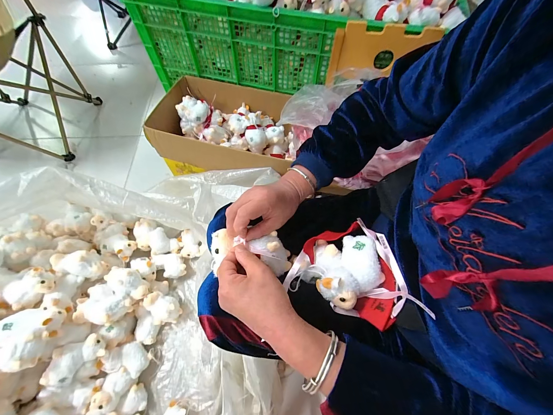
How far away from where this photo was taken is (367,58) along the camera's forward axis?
0.626 m

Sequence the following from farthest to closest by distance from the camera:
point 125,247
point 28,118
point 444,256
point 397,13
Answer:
point 28,118, point 125,247, point 397,13, point 444,256

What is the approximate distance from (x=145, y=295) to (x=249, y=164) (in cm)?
49.2

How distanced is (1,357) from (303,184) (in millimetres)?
724

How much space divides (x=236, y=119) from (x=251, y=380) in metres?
0.786

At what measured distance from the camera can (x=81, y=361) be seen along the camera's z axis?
567 millimetres

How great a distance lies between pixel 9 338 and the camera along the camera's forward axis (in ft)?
1.683

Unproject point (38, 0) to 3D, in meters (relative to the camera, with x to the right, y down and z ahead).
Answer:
(-1.512, -1.315, 1.492)

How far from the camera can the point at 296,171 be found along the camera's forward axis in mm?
399

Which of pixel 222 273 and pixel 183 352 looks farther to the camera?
pixel 183 352

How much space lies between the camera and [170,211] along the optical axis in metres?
0.733

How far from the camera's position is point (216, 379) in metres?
0.665

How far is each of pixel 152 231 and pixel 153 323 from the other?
289 mm

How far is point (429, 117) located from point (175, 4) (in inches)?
30.51

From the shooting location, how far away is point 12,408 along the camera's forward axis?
1.688 feet

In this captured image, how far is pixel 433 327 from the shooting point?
26.7 centimetres

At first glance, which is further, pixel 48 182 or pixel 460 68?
pixel 48 182

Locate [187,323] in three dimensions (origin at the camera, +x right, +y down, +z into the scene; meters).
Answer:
(-0.277, 0.361, 0.729)

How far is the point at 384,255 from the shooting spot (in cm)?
35.1

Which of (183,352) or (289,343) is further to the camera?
(183,352)

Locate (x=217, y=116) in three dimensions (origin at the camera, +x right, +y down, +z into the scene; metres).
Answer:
(-0.213, -0.328, 0.849)

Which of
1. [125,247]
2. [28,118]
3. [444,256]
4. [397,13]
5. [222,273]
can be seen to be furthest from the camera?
[28,118]

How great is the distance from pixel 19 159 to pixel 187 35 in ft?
3.355
